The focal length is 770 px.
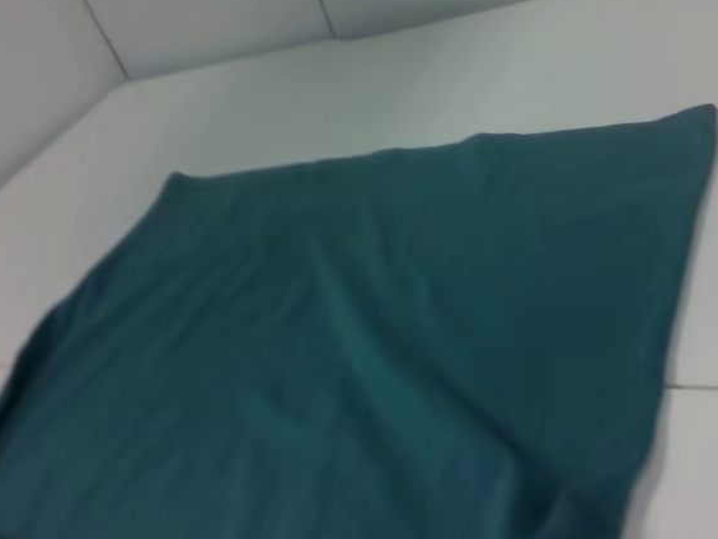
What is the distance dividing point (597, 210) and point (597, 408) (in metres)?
0.17

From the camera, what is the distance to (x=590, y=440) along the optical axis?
1.260ft

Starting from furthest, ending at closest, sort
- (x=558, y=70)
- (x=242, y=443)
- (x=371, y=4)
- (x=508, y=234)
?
(x=371, y=4)
(x=558, y=70)
(x=508, y=234)
(x=242, y=443)

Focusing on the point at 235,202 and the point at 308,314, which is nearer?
the point at 308,314

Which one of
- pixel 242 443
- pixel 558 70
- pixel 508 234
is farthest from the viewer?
pixel 558 70

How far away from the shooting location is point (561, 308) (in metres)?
0.47

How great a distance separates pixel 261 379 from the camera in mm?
514

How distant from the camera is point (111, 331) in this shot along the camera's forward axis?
2.059ft

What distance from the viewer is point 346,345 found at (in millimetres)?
508

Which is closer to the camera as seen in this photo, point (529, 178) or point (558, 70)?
point (529, 178)

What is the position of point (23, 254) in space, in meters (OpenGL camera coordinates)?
(-0.358, 0.016, -0.830)

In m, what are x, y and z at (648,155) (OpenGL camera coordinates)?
(0.206, 0.081, -0.551)

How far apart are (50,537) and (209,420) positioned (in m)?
0.11

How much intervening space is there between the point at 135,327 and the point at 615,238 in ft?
1.22

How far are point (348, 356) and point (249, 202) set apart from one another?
0.27 meters

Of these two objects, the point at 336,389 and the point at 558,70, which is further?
the point at 558,70

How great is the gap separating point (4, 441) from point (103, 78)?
0.76m

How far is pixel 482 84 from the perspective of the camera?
0.75 m

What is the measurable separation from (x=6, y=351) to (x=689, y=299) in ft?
1.80

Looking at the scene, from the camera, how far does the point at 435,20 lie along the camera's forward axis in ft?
3.06

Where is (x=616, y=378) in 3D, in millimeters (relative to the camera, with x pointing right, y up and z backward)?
(136, -57, -410)

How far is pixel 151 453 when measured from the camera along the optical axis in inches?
19.42

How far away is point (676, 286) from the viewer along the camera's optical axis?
447mm
